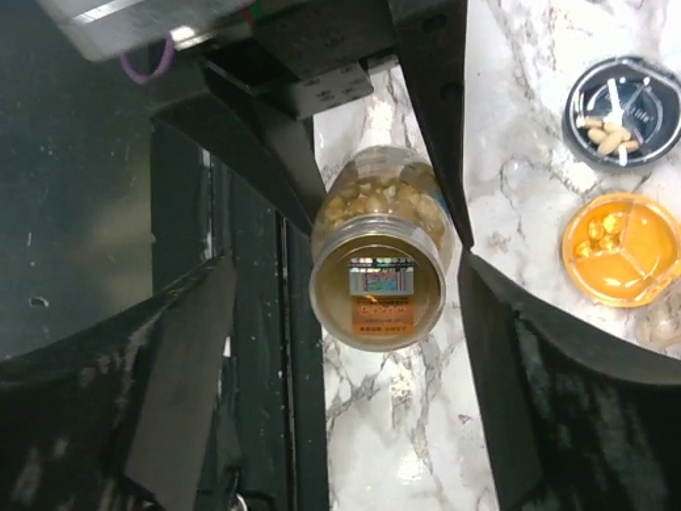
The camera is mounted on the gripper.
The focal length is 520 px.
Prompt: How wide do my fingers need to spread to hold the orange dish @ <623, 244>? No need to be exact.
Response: A gripper closing on the orange dish @ <623, 244> needs an opening of about 7 cm.

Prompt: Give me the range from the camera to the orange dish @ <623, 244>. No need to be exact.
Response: The orange dish @ <623, 244> appears at a camera distance of 34 cm.

